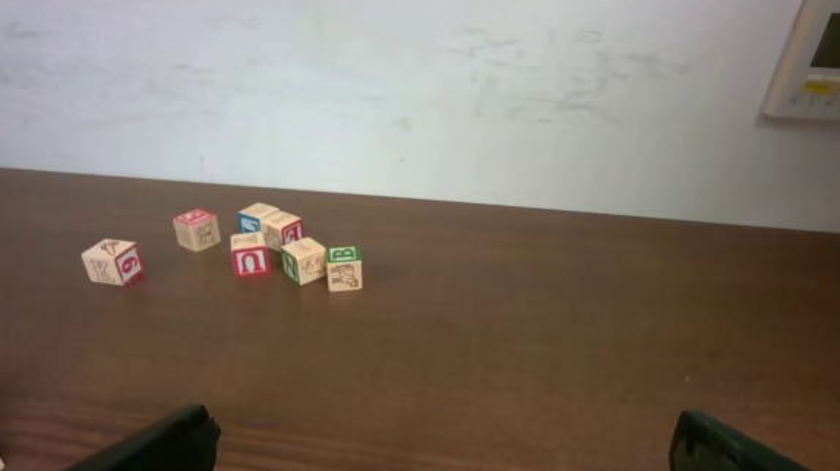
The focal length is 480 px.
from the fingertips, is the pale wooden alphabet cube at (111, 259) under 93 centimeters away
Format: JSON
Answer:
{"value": true}
